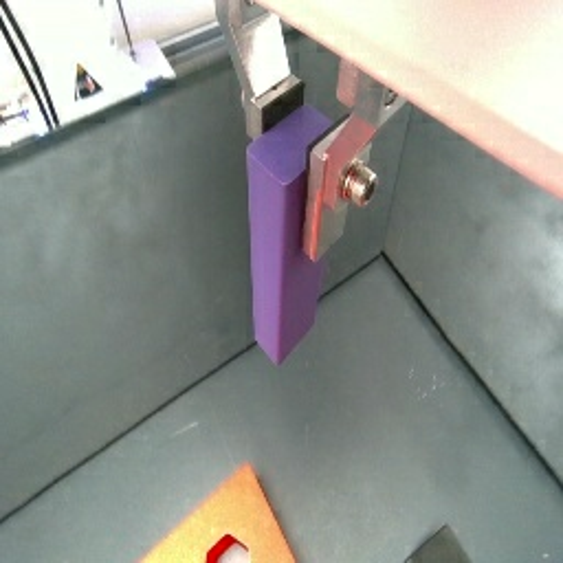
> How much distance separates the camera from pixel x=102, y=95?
Approx. 42.8 cm
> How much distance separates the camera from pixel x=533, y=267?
Approx. 33.2 cm
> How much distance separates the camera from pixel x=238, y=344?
Approx. 37.4 cm
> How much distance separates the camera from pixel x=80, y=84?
Approx. 41.6 cm
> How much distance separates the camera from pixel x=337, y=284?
Approx. 41.9 cm
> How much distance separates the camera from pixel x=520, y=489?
Approx. 31.5 cm
